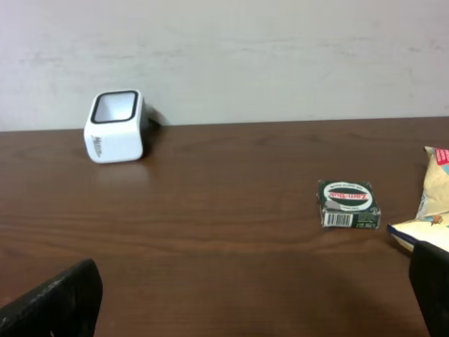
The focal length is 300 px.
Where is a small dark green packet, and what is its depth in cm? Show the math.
Pixel: (349, 210)
Edges: (319, 203), (376, 205)
Apparent size = sqrt((376 - 319)**2 + (205 - 203)**2) = 57 px
Actual size ~ 6.3 cm
Distance from the camera = focal length * actual size / apparent size = 300 * 6.3 / 57 = 33.2 cm
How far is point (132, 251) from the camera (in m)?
0.333
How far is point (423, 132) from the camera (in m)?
0.544
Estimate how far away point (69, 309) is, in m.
0.078
